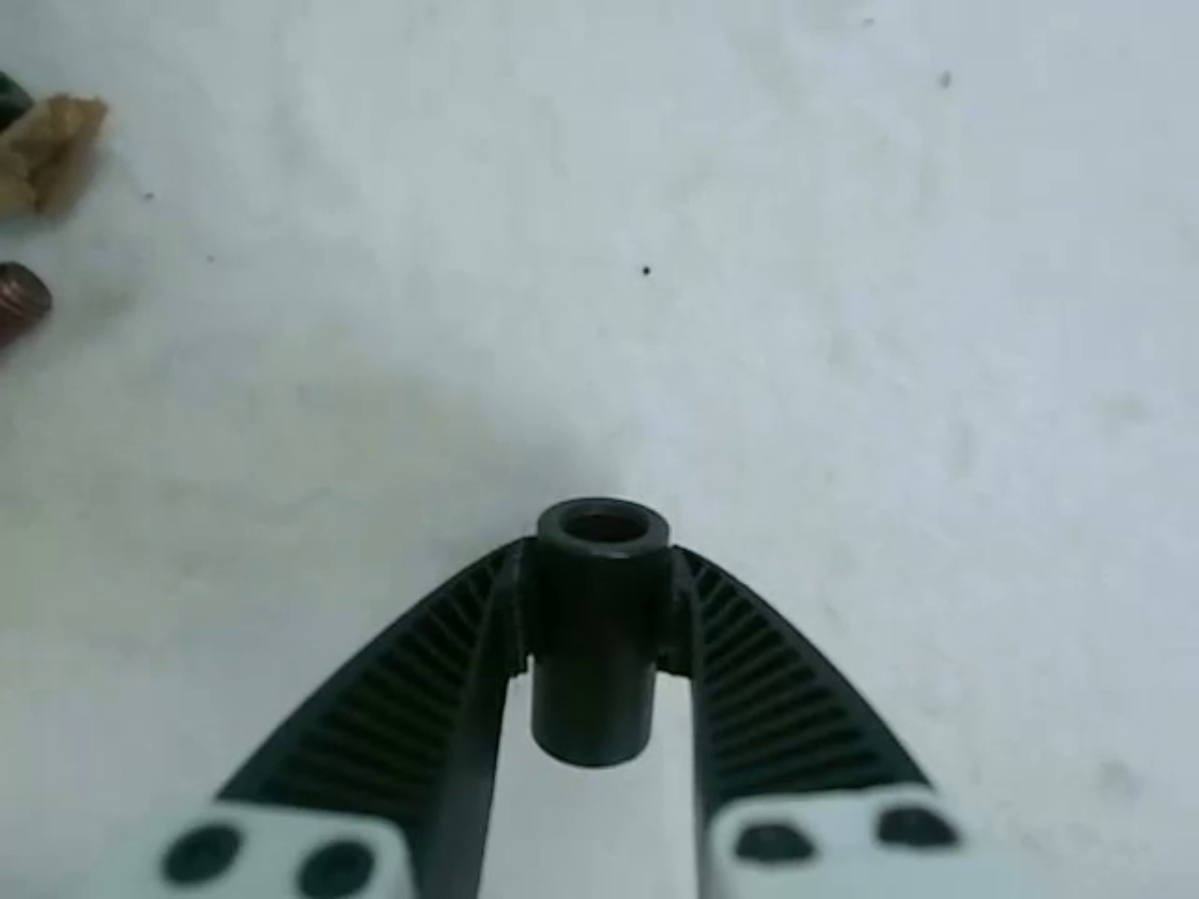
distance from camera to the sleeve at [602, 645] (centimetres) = 11.9
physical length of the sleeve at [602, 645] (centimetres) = 4.0
